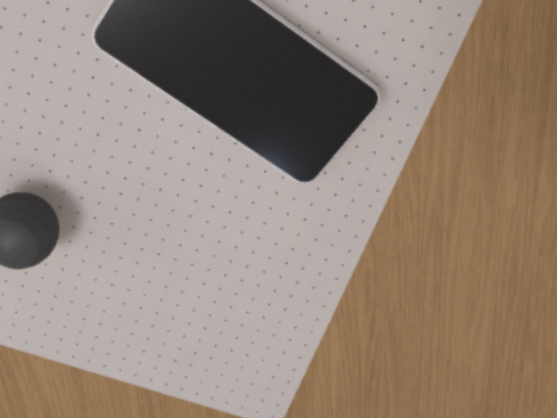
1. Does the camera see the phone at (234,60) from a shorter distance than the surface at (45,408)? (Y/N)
Y
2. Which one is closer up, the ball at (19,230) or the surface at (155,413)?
ball at (19,230)
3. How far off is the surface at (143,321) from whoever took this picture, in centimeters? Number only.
45.9
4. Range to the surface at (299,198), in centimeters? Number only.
41.5
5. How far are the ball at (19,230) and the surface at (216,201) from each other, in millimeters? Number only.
108
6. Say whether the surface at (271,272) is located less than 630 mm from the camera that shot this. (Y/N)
Y
